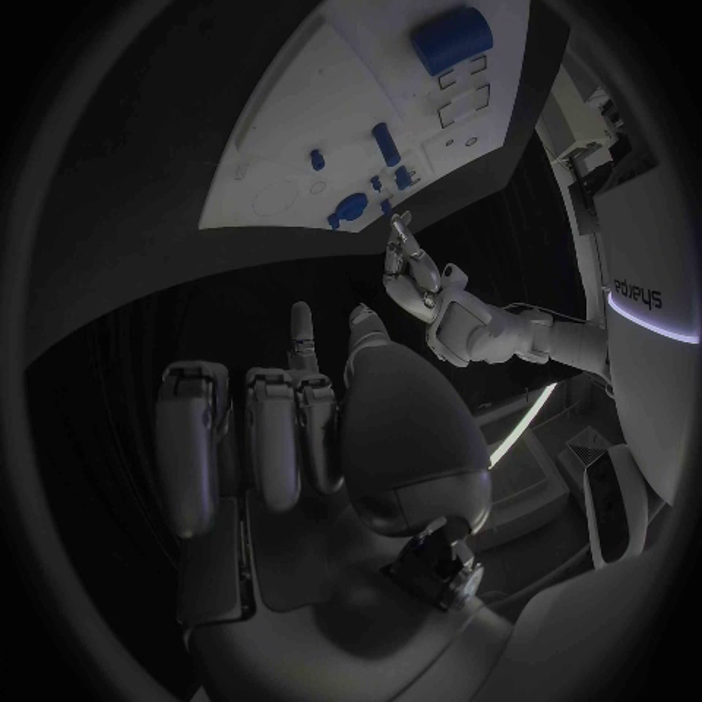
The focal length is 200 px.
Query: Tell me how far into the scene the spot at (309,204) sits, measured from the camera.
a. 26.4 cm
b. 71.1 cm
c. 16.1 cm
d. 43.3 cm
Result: a.
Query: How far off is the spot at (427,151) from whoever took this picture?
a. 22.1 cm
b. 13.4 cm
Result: a.
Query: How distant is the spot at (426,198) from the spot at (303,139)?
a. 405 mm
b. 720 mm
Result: a.
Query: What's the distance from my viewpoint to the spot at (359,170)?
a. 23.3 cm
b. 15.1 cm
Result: a.
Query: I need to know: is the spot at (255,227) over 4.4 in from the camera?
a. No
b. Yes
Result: b.
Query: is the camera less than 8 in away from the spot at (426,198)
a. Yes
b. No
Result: b.
